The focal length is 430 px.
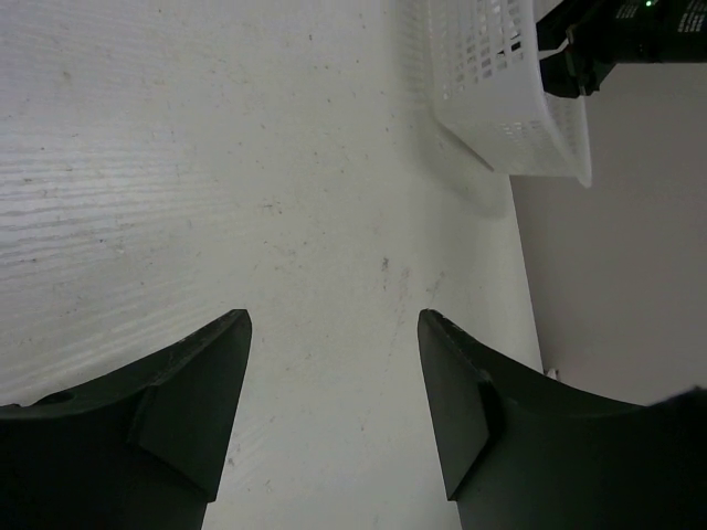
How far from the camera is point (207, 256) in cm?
19.5

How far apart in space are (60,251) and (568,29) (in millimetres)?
462

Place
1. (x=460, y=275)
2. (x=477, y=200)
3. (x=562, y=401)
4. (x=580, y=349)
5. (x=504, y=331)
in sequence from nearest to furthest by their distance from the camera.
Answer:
(x=562, y=401) < (x=460, y=275) < (x=477, y=200) < (x=504, y=331) < (x=580, y=349)

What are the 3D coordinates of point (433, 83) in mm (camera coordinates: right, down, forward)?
(86, -182, 415)

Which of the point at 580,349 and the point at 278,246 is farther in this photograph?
the point at 580,349

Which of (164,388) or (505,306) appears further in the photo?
(505,306)

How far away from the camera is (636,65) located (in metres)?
0.54

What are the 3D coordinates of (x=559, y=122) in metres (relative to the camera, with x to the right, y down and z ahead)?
(0.272, -0.189, 0.541)

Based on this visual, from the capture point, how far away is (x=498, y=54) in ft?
1.18

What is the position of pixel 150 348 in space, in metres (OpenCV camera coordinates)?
(-0.077, 0.031, 0.170)

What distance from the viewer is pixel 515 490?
67mm

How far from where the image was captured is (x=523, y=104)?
1.148 ft

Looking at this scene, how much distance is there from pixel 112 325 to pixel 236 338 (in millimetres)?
58

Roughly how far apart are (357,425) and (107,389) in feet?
0.70

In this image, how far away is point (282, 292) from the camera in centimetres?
23.1

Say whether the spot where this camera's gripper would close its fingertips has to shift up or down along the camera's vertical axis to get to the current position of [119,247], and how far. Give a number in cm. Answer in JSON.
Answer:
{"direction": "up", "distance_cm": 2.6}

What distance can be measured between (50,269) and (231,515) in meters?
0.13

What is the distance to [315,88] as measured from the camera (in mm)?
272

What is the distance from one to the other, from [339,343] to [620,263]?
512 mm

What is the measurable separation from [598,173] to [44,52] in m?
0.63

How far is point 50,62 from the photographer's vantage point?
0.15 meters

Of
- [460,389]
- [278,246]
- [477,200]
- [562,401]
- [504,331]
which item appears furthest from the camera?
[504,331]

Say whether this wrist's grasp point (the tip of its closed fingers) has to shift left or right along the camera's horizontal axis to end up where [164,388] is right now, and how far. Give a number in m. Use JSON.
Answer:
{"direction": "left", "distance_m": 0.030}

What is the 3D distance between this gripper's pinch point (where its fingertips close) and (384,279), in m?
0.17

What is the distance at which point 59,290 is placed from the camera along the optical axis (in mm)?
146

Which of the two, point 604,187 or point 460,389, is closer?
point 460,389

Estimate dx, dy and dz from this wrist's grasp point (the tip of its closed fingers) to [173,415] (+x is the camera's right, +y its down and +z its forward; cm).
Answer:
(-3.0, 1.3, -6.3)
